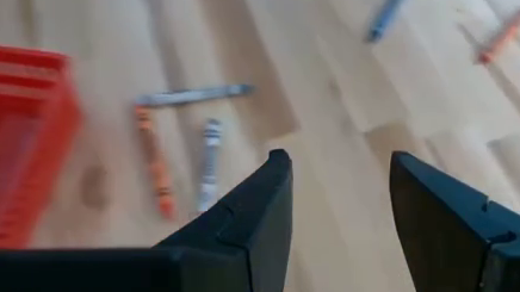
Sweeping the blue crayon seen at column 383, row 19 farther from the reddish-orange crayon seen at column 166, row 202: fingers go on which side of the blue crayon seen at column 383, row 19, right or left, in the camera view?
left
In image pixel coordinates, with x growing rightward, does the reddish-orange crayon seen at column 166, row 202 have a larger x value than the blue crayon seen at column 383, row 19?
no
